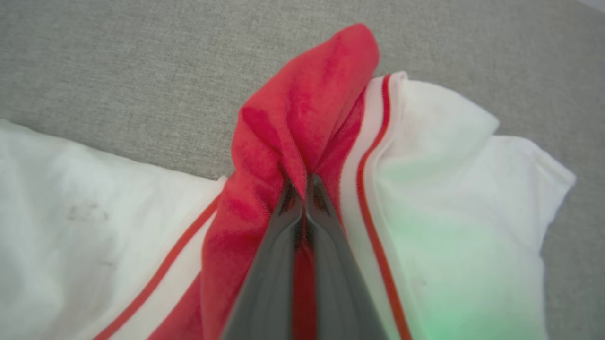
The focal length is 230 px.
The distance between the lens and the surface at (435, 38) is 0.14 m.
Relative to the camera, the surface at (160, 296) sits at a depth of 0.09 m.
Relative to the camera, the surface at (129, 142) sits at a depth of 0.10 m.
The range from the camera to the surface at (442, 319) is 0.10 m.
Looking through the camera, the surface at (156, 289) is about 0.09 m away.
